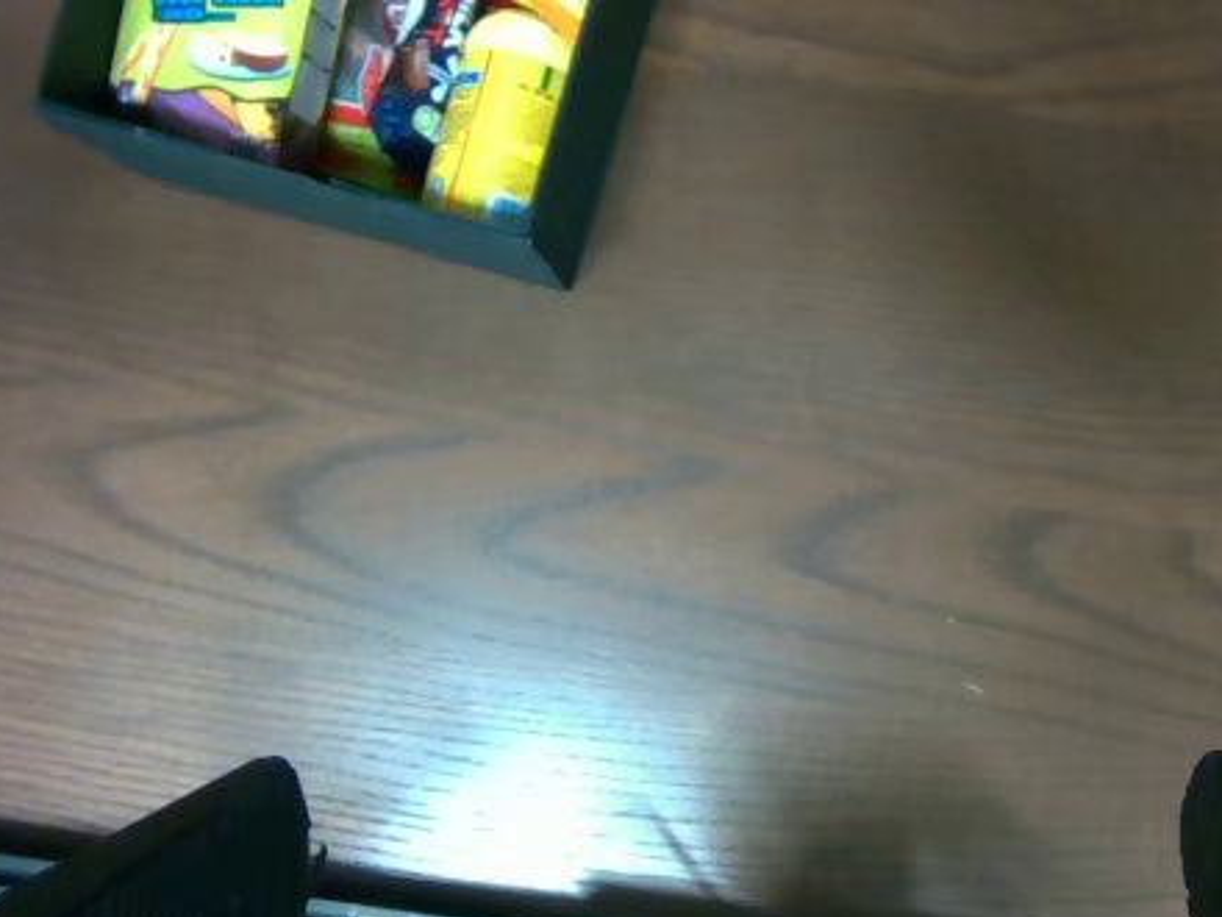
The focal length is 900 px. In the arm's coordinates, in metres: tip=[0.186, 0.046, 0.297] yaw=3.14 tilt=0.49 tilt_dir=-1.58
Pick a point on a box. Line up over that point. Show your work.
Box: pixel (531, 254)
Spot straight below the gripper: (732, 616)
Offset right in the image ≈ -0.079 m
Offset up in the image ≈ 0.146 m
Image right, in the arm's axes = (cos(yaw), sin(yaw)) = (cos(3.14), sin(3.14)) = (-1.000, 0.002)
Image up, in the arm's axes = (-sin(yaw), cos(yaw)) = (-0.002, -1.000)
Move = offset right × image right + offset up × image up = -0.079 × (-1.000, 0.002) + 0.146 × (-0.002, -1.000) = (0.079, -0.146) m
Target = tip + move = (0.186, 0.046) + (0.079, -0.146) = (0.265, -0.100) m
Distance to move = √(0.079² + (-0.146)²) = 0.166 m
Lined up before moving (within 0.02 m)? 0.166 ≥ 0.02, so no
